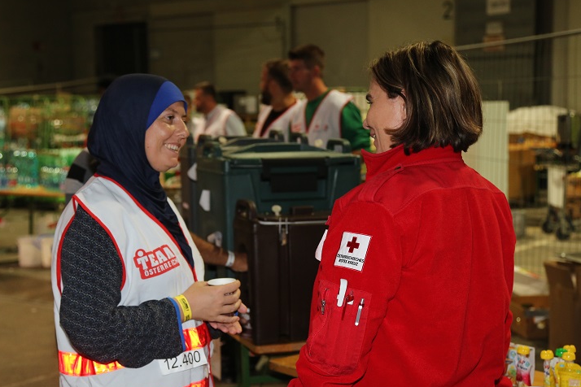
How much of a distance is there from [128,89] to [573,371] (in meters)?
1.68

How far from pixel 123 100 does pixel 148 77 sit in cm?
10

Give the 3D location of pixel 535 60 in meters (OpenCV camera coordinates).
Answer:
(4.24, -2.31, 13.81)

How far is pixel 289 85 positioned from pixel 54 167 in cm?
396

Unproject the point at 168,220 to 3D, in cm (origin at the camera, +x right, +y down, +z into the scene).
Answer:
(-34, 8, 218)

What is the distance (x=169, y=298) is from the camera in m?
2.00

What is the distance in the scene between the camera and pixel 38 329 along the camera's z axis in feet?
20.5

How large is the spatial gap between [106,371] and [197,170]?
2.26 metres

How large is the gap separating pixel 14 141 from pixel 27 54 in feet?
26.2

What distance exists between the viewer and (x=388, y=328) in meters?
1.66

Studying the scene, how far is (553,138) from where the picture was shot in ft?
34.4

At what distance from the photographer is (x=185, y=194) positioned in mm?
4530

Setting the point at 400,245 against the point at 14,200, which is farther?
the point at 14,200

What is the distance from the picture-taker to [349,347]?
1.62 metres

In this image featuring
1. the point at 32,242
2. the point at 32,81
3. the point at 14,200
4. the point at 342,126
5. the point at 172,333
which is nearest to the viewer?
the point at 172,333

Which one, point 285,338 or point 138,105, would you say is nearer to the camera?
point 138,105

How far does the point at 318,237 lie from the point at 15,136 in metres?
10.7

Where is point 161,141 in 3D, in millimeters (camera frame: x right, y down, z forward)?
(-348, -139, 2118)

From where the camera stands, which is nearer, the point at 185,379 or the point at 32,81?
the point at 185,379

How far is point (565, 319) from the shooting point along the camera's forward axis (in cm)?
501

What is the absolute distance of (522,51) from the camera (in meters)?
13.8

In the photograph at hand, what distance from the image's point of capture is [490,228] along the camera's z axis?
1.75 meters

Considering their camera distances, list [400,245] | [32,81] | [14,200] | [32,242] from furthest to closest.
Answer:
[32,81], [14,200], [32,242], [400,245]
